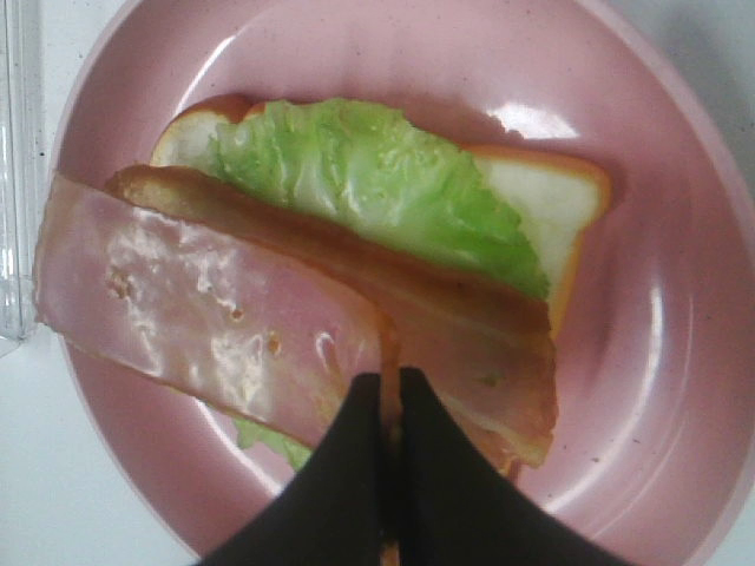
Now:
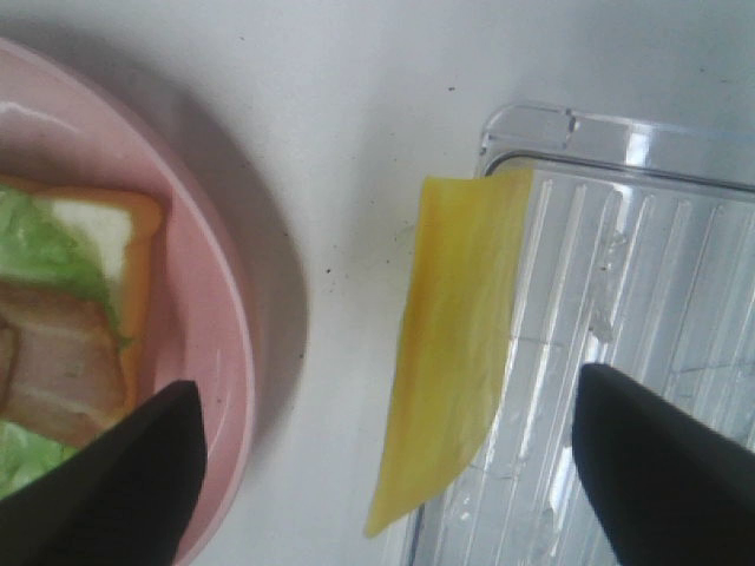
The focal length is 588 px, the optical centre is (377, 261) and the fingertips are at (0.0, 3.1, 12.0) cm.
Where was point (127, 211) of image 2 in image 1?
[592, 184]
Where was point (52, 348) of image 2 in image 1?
[470, 346]
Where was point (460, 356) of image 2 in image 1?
out of view
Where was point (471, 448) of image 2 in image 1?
out of view
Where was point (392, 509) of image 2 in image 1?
out of view
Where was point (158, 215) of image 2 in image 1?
[609, 194]
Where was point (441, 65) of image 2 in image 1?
out of view
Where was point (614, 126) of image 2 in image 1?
out of view
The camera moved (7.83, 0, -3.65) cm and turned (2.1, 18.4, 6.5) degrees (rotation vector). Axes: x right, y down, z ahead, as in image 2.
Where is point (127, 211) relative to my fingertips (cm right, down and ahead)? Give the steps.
Same point in image 1: (592, 184)
Lens distortion: small
Corrected for the turn = (592, 184) rotated by (-2.1, -18.4, -6.5) degrees = (386, 198)
Disparity in x = 386 − 127 = 259 px
Pixels from centre = 386 − 377 = 9 px
Depth = (focal length × move right − pixels from centre × move ahead) / disparity = (588 × 7.83 − 9 × (-3.65)) / 259 = (4604.04 − (-32.85)) / 259 = 4636.89 / 259 = 17.9 cm
Right of the camera = (x − centre x) × depth / focal length = (127 − 377) × 17.9 / 588 = -7.6 cm
Down from the camera = (y − centre y) × depth / focal length = (211 − 261) × 17.9 / 588 = -1.5 cm
Offset = (right, down, depth) − fingertips = (-7.6, -1.5, 17.9) − (0.0, 3.1, 12.0) = (-7.6, -4.6, 5.9) cm
Between the fingers? no
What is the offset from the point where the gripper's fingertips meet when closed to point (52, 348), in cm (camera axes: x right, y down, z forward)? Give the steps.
Same point in image 1: (470, 346)
Lens distortion: small
Corrected for the turn = (470, 346) rotated by (-2.1, -18.4, -6.5) degrees = (290, 368)
Disparity in x = 290 − 52 = 238 px
Pixels from centre = 290 − 377 = -87 px
Depth = (focal length × move right − pixels from centre × move ahead) / disparity = (588 × 7.83 − (-87) × (-3.65)) / 238 = (4604.04 − 317.55) / 238 = 4286.49 / 238 = 18.0 cm
Right of the camera ≈ -9.8 cm
Down from the camera ≈ 2.6 cm
Offset = (right, down, depth) − fingertips = (-9.8, 2.6, 18.0) − (0.0, 3.1, 12.0) = (-9.8, -0.5, 6.0) cm
Between the fingers? no
